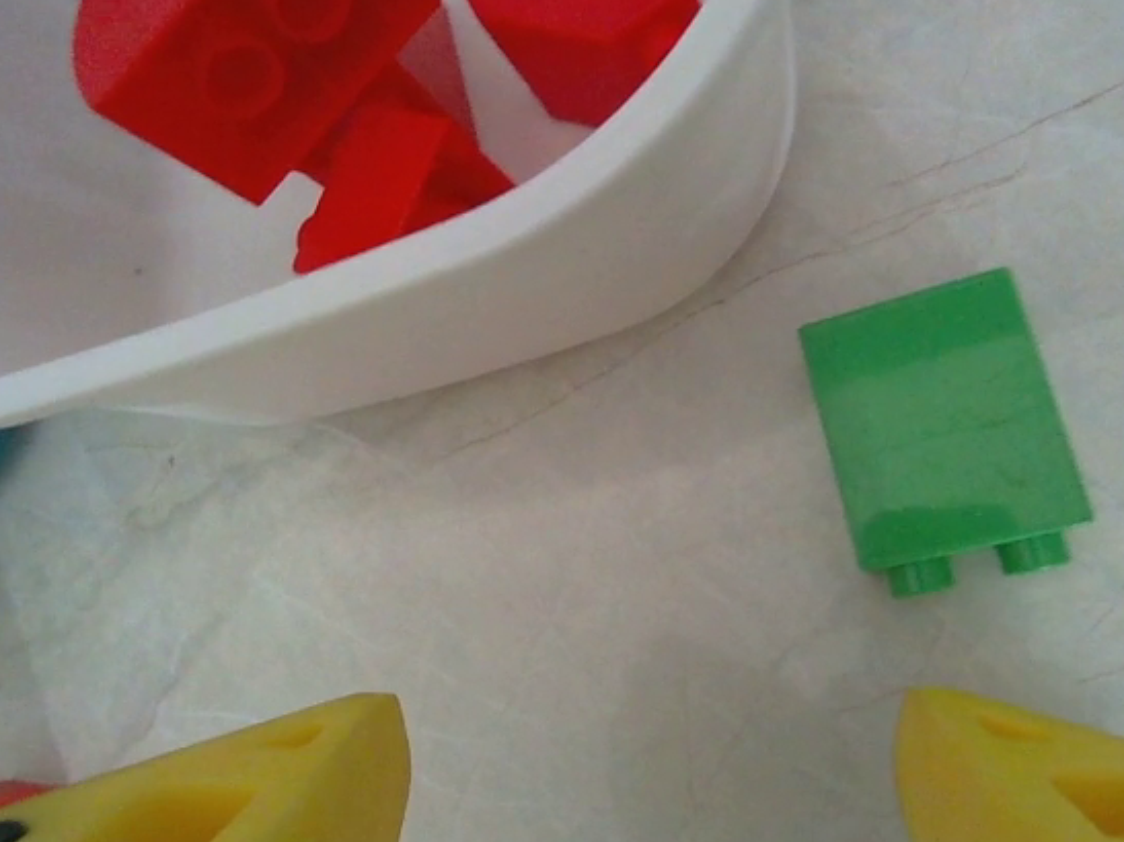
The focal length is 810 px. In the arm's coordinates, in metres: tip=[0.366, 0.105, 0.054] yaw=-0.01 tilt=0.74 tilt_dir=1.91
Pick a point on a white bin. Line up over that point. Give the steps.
White bin: pixel (605, 243)
Where the gripper would land: (726, 699)
Offset right in the picture ≈ -0.002 m
Offset up in the picture ≈ 0.056 m
Picture right, in the arm's axes = (cos(yaw), sin(yaw)) = (cos(-0.01), sin(-0.01)) = (1.000, -0.010)
Picture up, in the arm's axes = (-sin(yaw), cos(yaw)) = (0.010, 1.000)
Move = offset right * picture right + offset up * picture up = -0.002 * (1.000, -0.010) + 0.056 * (0.010, 1.000) = (-0.001, 0.056) m
Target = tip + move = (0.366, 0.105) + (-0.001, 0.056) = (0.365, 0.161) m
Distance to move = sqrt((-0.001)^2 + 0.056^2) = 0.056 m
Lined up before moving (within 0.02 m)? 0.056 >= 0.02, so no
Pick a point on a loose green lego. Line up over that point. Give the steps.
Loose green lego: pixel (944, 428)
Where the gripper would land: (726, 699)
Offset right in the picture ≈ 0.037 m
Offset up in the picture ≈ 0.038 m
Picture right, in the arm's axes = (cos(yaw), sin(yaw)) = (cos(-0.01), sin(-0.01)) = (1.000, -0.010)
Picture up, in the arm's axes = (-sin(yaw), cos(yaw)) = (0.010, 1.000)
Move = offset right * picture right + offset up * picture up = 0.037 * (1.000, -0.010) + 0.038 * (0.010, 1.000) = (0.037, 0.038) m
Target = tip + move = (0.366, 0.105) + (0.037, 0.038) = (0.403, 0.143) m
Distance to move = sqrt(0.037^2 + 0.038^2) = 0.053 m
Lined up before moving (within 0.02 m)? 0.053 >= 0.02, so no
